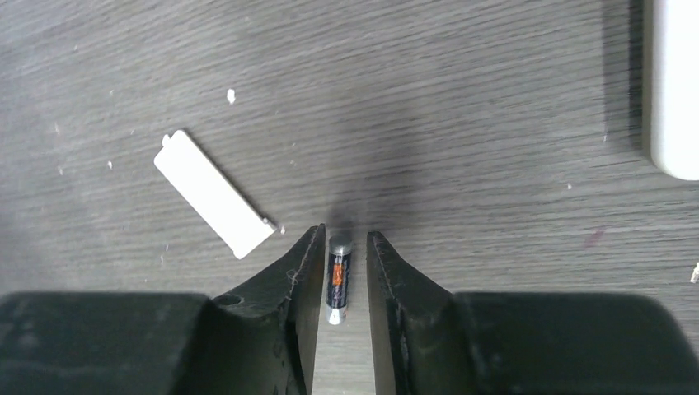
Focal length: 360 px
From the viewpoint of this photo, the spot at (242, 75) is 14.2 cm away.
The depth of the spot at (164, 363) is 3.1 cm.
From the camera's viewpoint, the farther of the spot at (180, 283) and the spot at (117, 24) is the spot at (180, 283).
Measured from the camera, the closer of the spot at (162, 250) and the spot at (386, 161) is the spot at (386, 161).
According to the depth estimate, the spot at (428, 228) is 14.5 cm from the camera.
